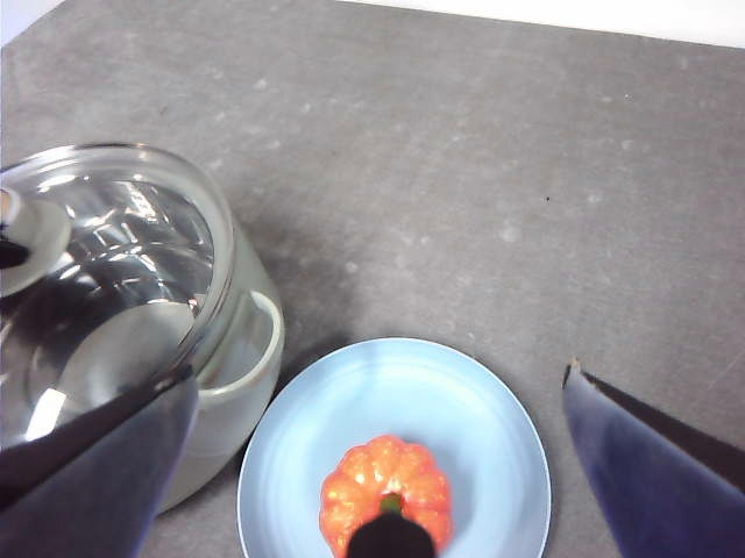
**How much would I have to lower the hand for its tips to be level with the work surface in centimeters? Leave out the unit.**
25.0

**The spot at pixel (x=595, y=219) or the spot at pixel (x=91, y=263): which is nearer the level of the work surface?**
spot at pixel (x=595, y=219)

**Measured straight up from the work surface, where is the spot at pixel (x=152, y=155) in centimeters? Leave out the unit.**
14.1

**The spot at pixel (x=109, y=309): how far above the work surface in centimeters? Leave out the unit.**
2.7

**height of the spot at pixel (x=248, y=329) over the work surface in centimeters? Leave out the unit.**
10.6

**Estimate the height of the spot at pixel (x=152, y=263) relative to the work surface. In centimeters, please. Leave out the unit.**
5.4

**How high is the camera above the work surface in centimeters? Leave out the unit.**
37.4

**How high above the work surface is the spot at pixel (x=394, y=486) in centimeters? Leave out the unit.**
5.8

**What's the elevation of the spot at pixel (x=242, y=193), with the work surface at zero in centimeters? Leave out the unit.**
0.0

